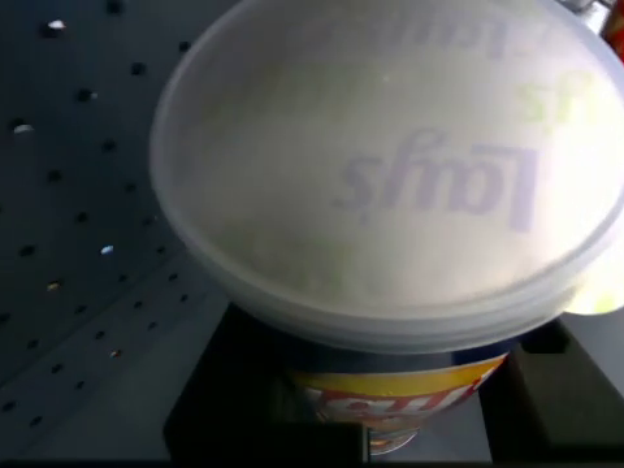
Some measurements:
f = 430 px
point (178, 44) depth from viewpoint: 21 centimeters
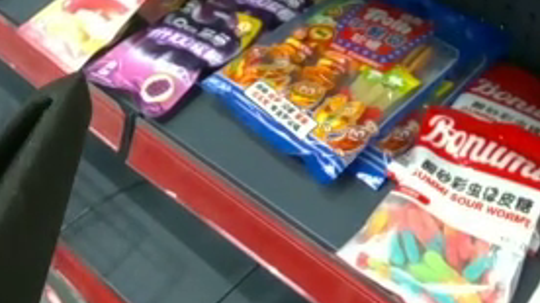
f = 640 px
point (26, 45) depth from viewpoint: 68 centimeters
